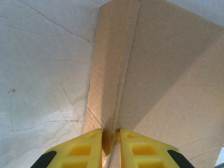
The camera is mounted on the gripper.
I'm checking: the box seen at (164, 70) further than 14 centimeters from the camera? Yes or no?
no
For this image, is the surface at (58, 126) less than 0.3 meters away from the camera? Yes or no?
yes
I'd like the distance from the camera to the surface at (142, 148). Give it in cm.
7.1 centimeters
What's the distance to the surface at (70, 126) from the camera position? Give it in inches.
4.6 inches
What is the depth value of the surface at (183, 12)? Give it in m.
0.082 meters
